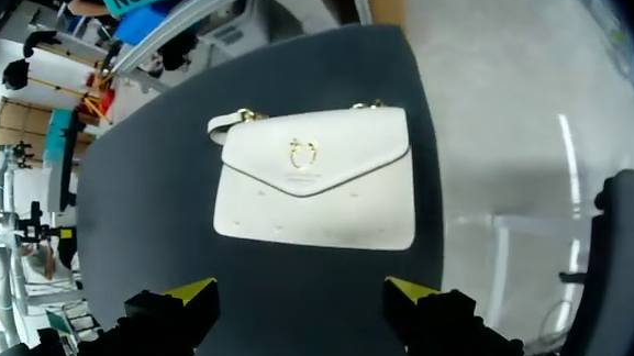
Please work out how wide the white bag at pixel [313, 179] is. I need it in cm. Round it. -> 12
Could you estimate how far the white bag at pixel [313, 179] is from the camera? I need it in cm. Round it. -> 20
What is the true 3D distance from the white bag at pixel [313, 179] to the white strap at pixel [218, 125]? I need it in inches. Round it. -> 6
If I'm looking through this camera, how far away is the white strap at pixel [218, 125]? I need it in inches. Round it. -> 11
